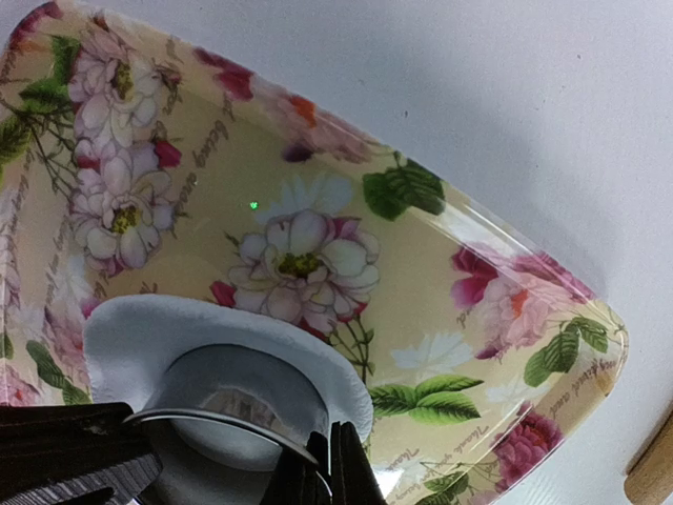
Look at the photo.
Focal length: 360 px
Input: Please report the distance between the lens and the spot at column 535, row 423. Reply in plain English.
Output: From the lens, the spot at column 535, row 423 is about 10.5 centimeters away.
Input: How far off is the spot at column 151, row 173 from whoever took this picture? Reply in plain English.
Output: From the viewpoint of this photo, the spot at column 151, row 173 is 8.6 centimeters away.
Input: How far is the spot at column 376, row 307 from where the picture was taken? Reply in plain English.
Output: In this image, the depth of the spot at column 376, row 307 is roughly 9.6 centimeters.
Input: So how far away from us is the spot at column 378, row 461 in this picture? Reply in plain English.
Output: The z-distance from the camera to the spot at column 378, row 461 is 11.6 centimeters.
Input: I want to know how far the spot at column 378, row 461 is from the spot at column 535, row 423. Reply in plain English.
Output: Taking depth into account, the spot at column 378, row 461 and the spot at column 535, row 423 are 5.9 centimeters apart.
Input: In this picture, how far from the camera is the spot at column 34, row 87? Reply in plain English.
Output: The camera is separated from the spot at column 34, row 87 by 7.6 centimeters.
